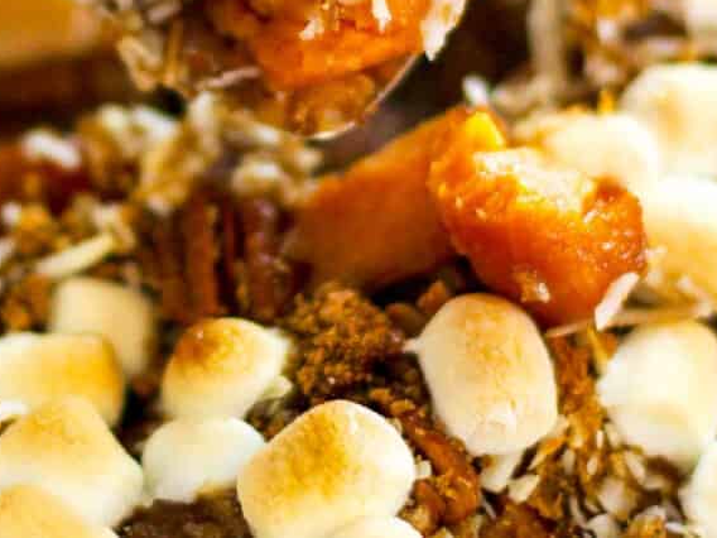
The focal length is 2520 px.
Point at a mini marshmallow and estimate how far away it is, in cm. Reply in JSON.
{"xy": [489, 374], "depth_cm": 21.2}
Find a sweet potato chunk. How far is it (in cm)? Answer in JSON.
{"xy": [338, 0], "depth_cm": 21.8}
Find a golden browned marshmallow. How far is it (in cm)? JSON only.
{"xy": [6, 10], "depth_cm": 26.3}
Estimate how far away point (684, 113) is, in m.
0.236
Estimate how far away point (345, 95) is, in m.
0.231
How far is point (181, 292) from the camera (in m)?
0.232
